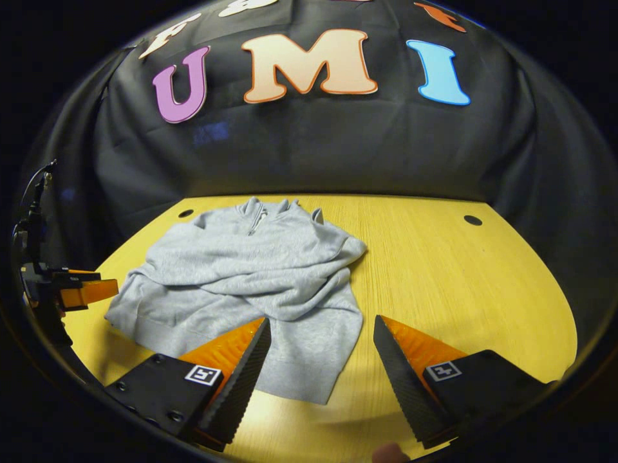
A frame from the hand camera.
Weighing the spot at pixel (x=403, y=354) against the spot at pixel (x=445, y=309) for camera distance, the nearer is the spot at pixel (x=403, y=354).
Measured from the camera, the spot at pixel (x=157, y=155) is 548 millimetres away.
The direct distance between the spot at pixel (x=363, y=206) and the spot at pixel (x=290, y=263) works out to 333 millimetres.
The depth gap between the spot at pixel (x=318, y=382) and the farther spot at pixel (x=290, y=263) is 120 millimetres.
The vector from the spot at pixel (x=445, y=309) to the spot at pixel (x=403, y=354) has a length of 207 millimetres.
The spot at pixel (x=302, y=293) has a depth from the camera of 245 millimetres.
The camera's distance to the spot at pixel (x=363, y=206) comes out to 537 millimetres.
